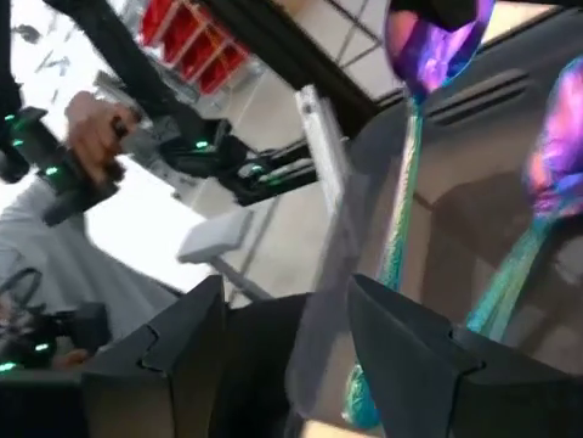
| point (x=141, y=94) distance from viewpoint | 497 millimetres |
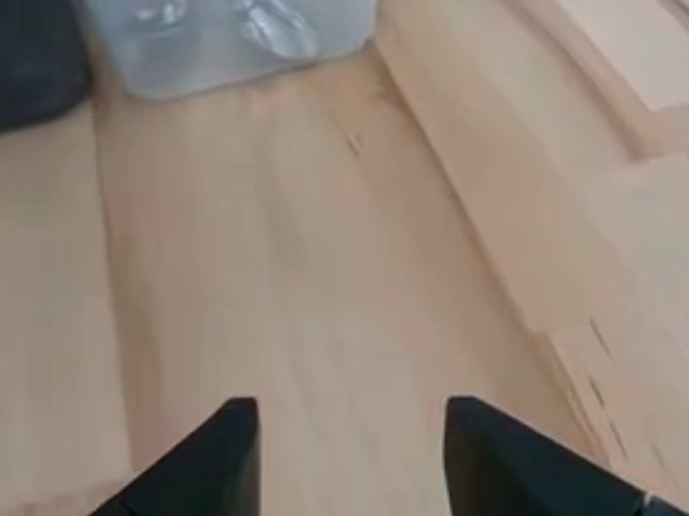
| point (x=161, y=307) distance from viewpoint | 292 millimetres |
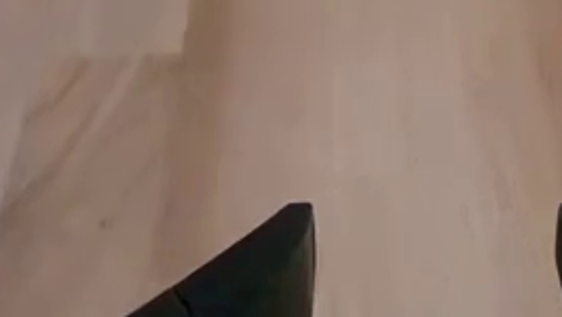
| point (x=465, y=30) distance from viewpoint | 229 millimetres |
